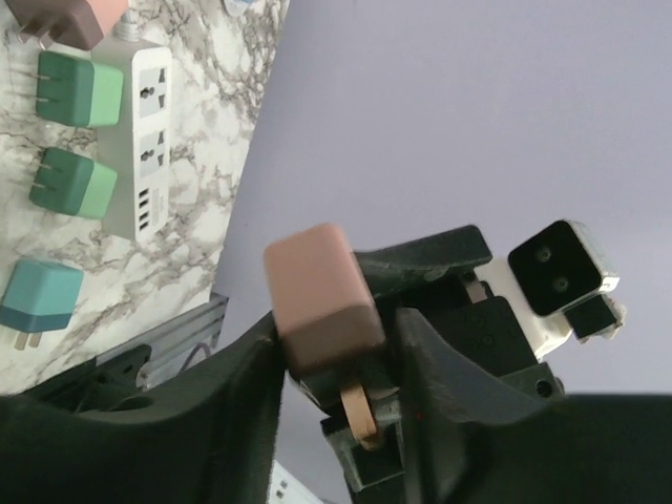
What's the z-distance of the spot at pixel <121, 176> from the camera? Roughly is fine.
36 centimetres.
In terms of depth, which comes first from the camera: the spot at pixel <183, 25> or the spot at pixel <179, 197>?
The spot at pixel <183, 25>.
Depth of the spot at pixel <522, 480> from the viewer? Roughly is fine.
4 centimetres.
How far off is the spot at pixel <221, 152> from whoever took this picture? Roughly is fine.
57 centimetres.
